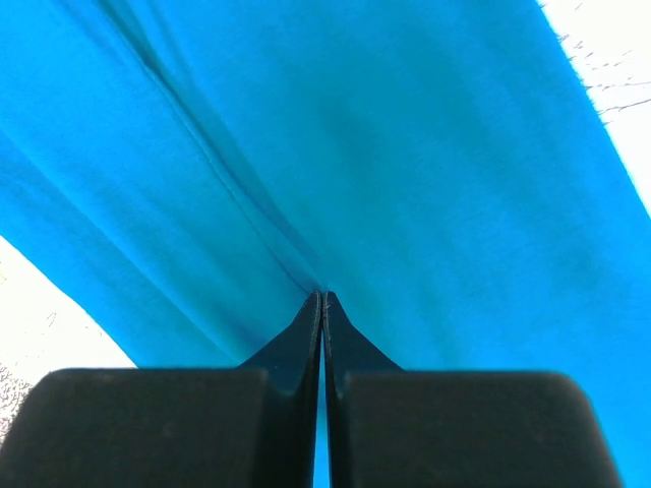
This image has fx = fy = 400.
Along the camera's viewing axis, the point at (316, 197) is 14.3 centimetres out.
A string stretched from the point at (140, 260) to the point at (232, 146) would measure 5.9 centimetres.
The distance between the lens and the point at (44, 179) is 14.8 centimetres.
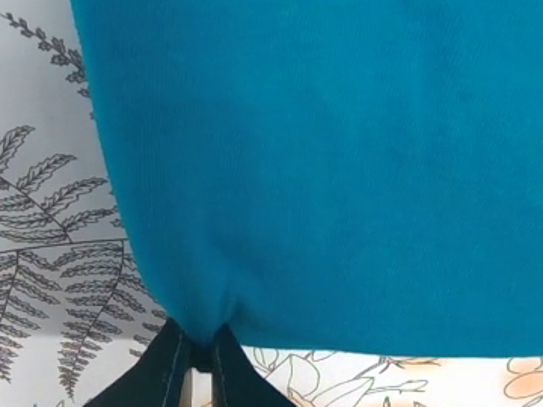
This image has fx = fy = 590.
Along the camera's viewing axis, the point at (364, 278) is 13.7 centimetres out.
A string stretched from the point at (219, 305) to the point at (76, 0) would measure 7.1 centimetres.
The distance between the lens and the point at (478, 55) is 11.3 centimetres.
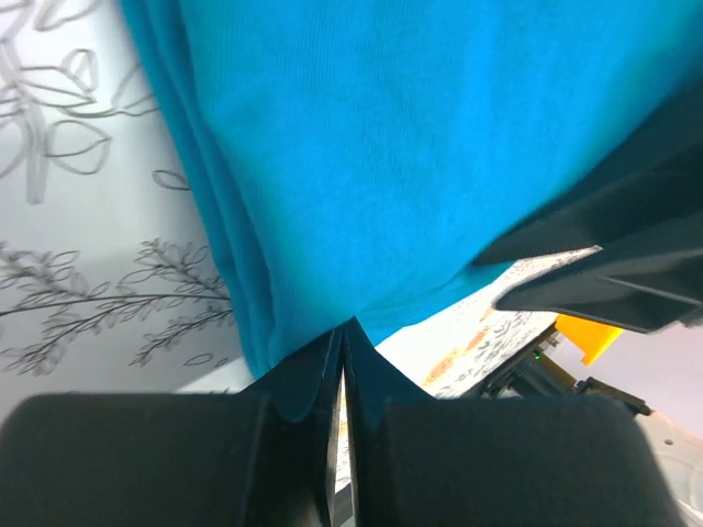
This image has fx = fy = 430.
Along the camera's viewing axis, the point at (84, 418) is 3.2 centimetres out.
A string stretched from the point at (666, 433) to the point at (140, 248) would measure 52.4 centimetres.
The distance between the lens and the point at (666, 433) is 42.4 centimetres.
